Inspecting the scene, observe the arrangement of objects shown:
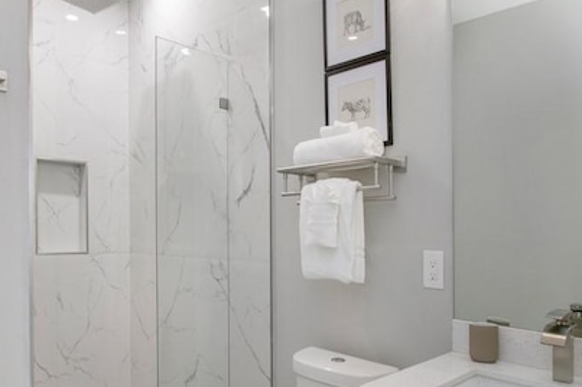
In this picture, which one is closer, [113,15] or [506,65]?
[506,65]

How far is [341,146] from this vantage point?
1587 millimetres

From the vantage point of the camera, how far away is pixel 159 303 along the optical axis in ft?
6.73

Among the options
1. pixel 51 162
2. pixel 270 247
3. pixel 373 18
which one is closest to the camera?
pixel 373 18

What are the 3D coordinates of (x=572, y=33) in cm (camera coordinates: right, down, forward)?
(77, -44, 137)

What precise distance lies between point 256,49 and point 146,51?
932 millimetres

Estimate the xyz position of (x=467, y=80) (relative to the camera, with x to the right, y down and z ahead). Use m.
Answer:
(0.55, -0.35, 1.53)

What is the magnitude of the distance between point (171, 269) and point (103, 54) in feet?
5.13

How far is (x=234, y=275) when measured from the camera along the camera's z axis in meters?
2.16

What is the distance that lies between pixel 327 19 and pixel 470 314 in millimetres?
1249

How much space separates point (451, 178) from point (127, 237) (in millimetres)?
2090

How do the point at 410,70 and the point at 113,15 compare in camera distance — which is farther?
the point at 113,15

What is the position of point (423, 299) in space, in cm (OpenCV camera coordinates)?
(45, 37, 158)

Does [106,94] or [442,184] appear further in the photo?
[106,94]

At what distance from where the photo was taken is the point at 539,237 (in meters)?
1.37

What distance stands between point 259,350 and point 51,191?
1556 millimetres

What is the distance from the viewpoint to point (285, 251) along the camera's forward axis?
6.77 ft

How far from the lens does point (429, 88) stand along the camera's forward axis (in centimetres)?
162

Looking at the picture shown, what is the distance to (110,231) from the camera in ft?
9.14

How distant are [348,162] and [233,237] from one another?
32.6 inches

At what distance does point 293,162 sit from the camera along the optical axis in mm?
1858

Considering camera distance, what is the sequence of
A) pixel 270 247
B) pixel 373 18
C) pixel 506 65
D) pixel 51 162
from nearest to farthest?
pixel 506 65, pixel 373 18, pixel 270 247, pixel 51 162

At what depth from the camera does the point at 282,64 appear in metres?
2.14
